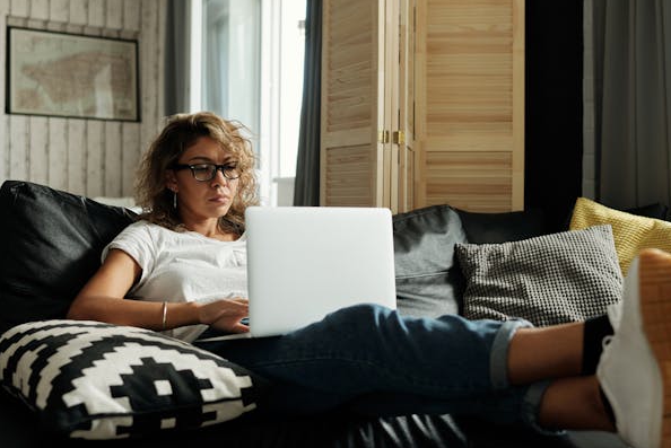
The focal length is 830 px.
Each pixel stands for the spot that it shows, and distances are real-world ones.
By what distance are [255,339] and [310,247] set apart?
0.19 m

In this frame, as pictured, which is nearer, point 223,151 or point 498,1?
point 223,151

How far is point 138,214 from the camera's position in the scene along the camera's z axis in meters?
2.07

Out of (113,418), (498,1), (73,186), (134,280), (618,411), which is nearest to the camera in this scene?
(618,411)

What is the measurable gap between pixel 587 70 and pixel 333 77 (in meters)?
1.06

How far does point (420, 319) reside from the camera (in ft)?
4.28

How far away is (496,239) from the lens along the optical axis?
2587 millimetres

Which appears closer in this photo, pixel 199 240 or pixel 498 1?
pixel 199 240

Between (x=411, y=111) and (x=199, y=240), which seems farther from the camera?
(x=411, y=111)

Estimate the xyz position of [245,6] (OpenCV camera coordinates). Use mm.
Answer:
(-574, -1396, 5347)

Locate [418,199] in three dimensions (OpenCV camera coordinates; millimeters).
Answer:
(331, -99, 3309)

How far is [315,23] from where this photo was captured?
4.24 meters

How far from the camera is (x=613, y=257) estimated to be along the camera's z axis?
2276 millimetres

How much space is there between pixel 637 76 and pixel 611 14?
27 centimetres

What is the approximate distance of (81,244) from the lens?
6.35ft

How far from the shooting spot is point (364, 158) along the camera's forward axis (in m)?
3.34

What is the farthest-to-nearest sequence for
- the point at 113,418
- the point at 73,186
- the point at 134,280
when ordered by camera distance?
the point at 73,186 > the point at 134,280 > the point at 113,418

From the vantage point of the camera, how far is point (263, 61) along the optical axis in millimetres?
5396

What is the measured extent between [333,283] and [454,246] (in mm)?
982

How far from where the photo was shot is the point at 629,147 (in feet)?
9.41

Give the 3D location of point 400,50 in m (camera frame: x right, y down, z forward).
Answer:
(0.26, -0.68, 3.26)

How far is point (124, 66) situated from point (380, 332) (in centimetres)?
524

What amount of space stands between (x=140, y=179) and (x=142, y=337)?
0.71 m
